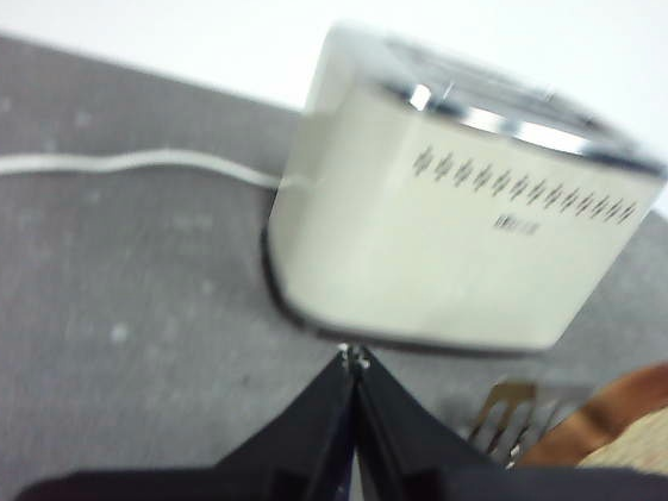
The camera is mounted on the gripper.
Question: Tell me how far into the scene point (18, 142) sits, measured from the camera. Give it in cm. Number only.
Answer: 46.9

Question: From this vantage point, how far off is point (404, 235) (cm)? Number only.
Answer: 32.9

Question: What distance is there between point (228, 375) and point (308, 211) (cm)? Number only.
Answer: 11.3

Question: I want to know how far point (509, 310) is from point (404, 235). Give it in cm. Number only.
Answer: 11.5

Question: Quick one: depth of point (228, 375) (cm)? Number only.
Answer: 32.5

